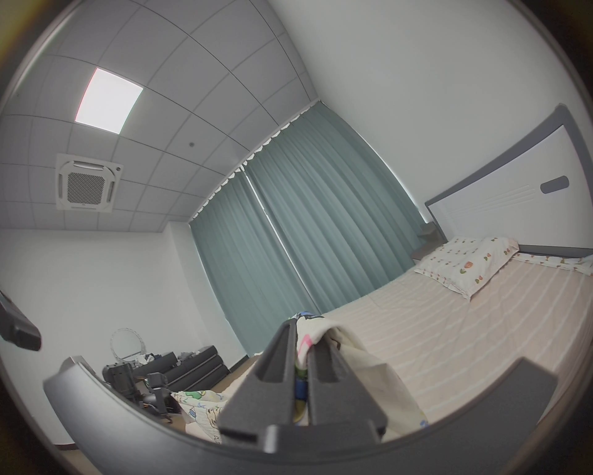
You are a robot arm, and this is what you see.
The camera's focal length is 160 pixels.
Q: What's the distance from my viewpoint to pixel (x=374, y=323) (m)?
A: It's roughly 0.86 m from the lens.
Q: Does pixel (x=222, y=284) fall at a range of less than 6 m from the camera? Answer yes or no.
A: Yes
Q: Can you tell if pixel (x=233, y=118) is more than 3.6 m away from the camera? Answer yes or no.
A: No
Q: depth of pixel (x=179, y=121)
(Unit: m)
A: 1.28 m.
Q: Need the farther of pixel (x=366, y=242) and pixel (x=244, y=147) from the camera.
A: Pixel (x=244, y=147) is the more distant one.
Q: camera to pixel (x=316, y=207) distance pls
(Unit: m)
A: The depth is 1.97 m.
